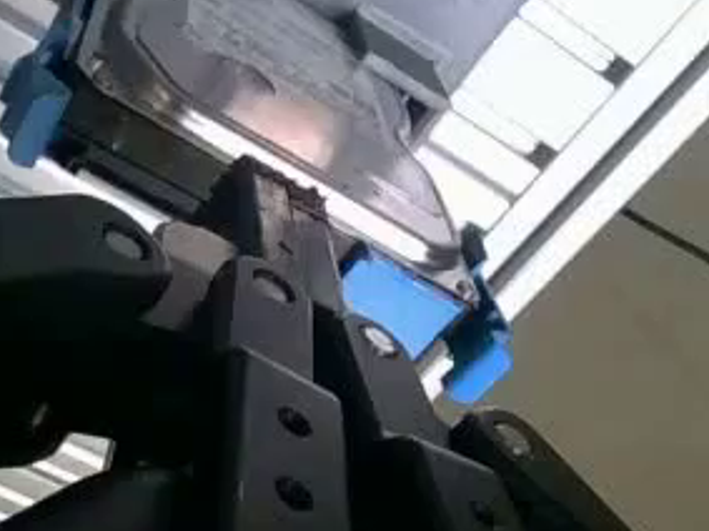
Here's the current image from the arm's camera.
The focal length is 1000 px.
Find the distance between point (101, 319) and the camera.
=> 105 millimeters
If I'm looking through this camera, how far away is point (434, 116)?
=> 323 millimeters
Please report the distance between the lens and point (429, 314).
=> 218 millimeters
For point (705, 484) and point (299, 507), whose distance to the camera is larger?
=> point (705, 484)
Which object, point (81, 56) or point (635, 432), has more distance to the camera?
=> point (635, 432)
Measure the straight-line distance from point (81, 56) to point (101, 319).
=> 95 millimeters
